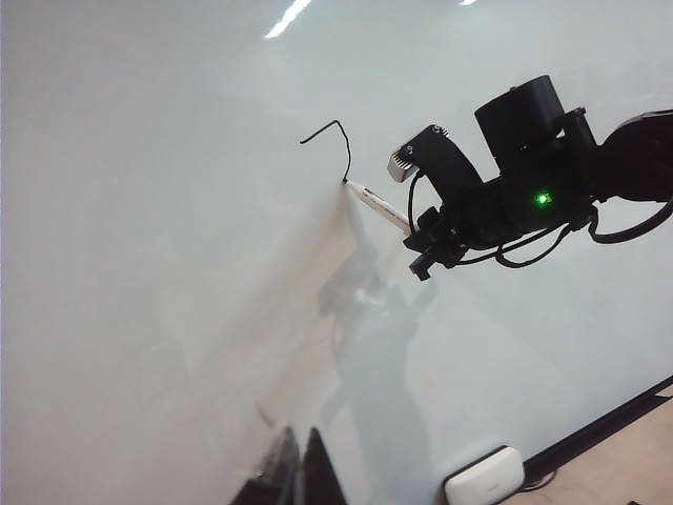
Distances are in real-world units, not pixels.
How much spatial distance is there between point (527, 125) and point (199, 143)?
1.091 feet

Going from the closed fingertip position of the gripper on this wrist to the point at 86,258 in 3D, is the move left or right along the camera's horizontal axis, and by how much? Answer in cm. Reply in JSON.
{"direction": "left", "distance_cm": 25.3}

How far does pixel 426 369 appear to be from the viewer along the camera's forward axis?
0.662 meters

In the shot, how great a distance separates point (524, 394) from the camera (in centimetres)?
73.6

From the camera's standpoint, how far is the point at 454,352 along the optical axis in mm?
677

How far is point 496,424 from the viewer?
2.368 feet

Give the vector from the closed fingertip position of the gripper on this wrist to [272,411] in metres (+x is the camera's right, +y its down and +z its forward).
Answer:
(-0.079, 0.155, 0.489)

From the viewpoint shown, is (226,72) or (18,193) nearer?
(18,193)

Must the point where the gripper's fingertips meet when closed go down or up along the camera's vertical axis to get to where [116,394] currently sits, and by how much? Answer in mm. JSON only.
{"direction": "down", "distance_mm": 112}

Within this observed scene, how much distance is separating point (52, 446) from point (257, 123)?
40.4 centimetres

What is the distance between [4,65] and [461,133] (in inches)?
20.09

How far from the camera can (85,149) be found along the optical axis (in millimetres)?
475

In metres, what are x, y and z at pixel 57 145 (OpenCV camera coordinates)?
(-0.280, -0.105, 0.466)

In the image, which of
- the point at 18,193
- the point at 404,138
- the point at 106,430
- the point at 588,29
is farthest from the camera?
the point at 588,29

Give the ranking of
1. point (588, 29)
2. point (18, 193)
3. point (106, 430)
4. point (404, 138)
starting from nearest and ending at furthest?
point (18, 193), point (106, 430), point (404, 138), point (588, 29)

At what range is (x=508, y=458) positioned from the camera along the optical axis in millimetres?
707

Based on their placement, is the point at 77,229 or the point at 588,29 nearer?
the point at 77,229

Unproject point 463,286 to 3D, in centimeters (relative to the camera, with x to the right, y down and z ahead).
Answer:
(16.5, 4.6, 66.9)

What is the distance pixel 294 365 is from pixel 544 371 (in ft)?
1.338

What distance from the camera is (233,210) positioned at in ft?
1.760

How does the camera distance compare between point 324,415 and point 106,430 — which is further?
point 324,415

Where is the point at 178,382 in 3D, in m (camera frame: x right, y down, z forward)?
(-0.187, 0.144, 0.536)

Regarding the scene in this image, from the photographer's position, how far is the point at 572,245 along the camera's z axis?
29.11 inches

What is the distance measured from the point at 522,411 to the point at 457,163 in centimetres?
46.6

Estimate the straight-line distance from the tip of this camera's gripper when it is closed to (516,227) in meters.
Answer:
0.347

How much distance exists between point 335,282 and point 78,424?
317 millimetres

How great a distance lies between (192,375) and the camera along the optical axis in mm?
542
